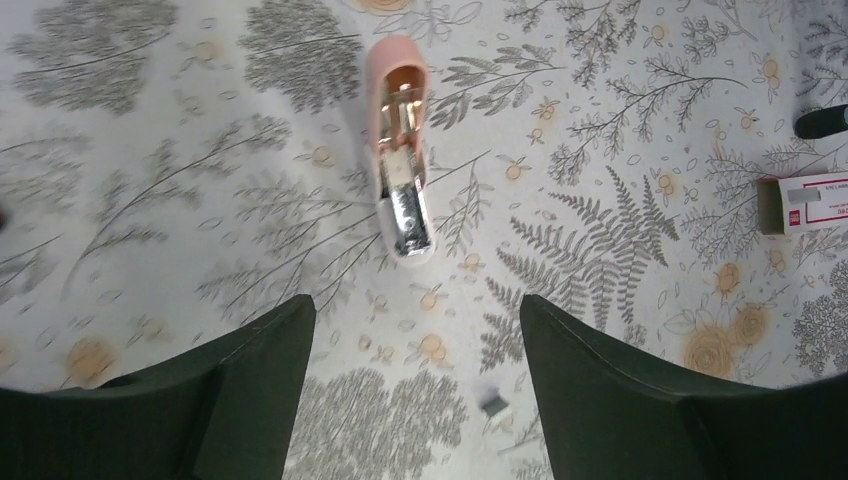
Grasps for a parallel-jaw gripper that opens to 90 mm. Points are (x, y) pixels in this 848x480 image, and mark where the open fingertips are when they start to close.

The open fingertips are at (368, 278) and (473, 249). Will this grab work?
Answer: No

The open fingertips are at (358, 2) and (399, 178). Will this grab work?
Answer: Yes

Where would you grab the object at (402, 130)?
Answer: [[326, 117], [455, 87]]

